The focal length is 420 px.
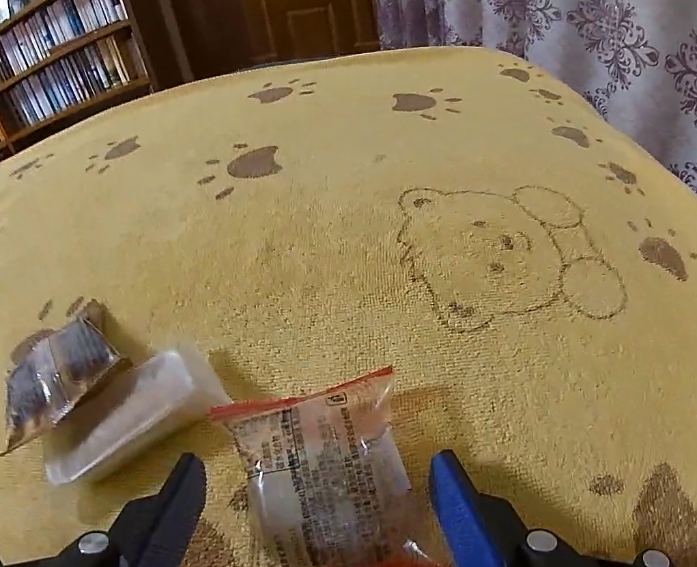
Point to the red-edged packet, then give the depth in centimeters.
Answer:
[328,480], 9.8 centimeters

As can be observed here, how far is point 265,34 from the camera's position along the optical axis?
1444 millimetres

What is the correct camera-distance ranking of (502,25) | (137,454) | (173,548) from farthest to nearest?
(502,25) → (137,454) → (173,548)

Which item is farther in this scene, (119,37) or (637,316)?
(119,37)

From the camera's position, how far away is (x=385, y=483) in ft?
0.325

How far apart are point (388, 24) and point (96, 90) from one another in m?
1.146

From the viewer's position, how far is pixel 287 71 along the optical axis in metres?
0.414

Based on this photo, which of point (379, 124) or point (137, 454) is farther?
point (379, 124)

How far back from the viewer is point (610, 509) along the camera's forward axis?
0.333 feet

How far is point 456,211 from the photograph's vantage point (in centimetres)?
21.0

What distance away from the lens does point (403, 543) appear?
9.2cm

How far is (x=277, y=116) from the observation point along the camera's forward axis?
0.323 metres

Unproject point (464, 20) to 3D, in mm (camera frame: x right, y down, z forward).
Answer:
(281, -635, 832)

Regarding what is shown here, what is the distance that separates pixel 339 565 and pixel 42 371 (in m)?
0.139

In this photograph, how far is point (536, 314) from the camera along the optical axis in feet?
0.523

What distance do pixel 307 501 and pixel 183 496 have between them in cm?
3.1

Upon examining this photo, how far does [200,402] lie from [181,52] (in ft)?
5.759

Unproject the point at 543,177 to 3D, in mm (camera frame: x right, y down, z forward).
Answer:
(117, -67, 229)
